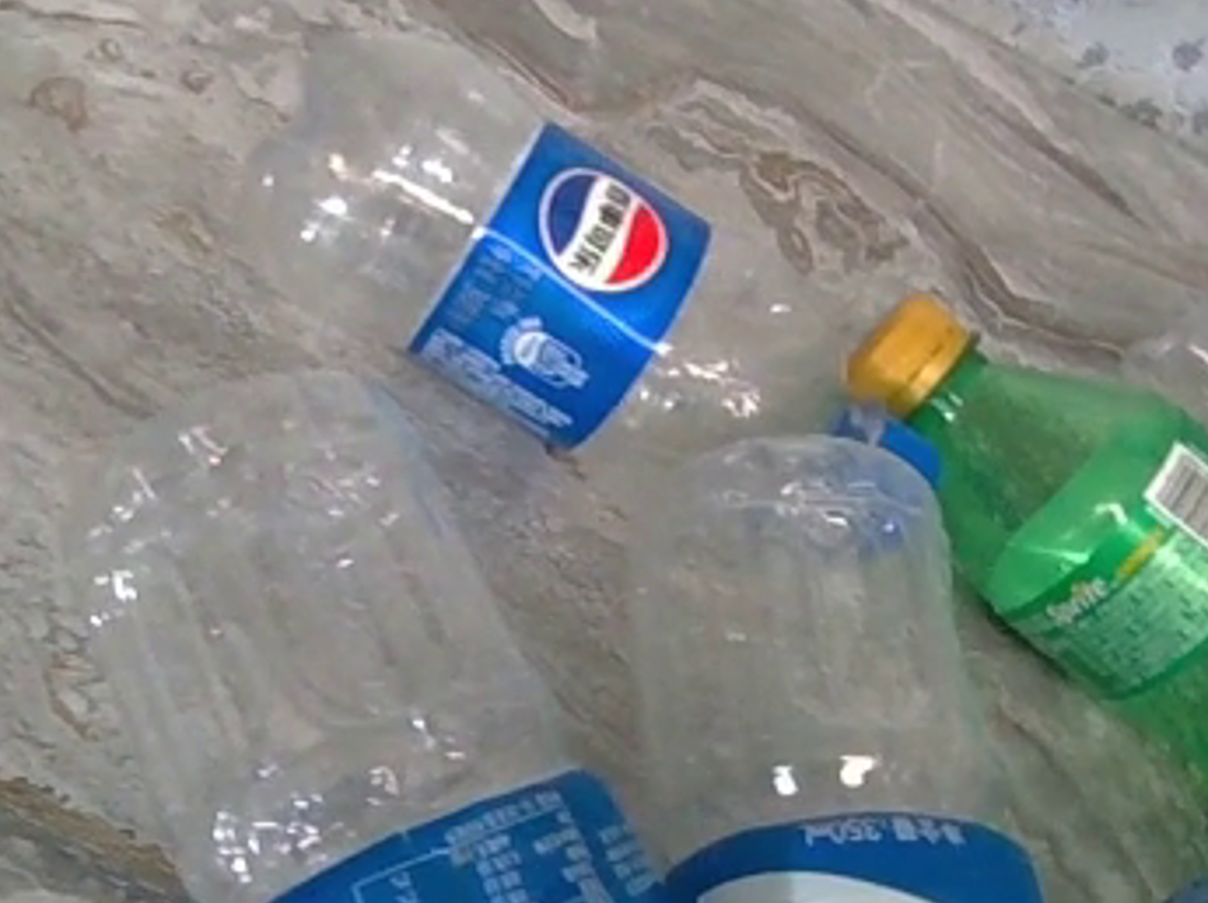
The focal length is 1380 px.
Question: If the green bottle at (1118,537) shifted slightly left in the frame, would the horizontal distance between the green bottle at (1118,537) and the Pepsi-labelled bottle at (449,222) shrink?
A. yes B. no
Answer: A

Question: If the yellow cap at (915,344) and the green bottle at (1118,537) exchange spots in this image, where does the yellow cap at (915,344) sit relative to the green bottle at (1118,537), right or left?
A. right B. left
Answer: A

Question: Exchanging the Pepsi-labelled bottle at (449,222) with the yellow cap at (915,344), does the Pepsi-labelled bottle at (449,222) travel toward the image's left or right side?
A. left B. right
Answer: B

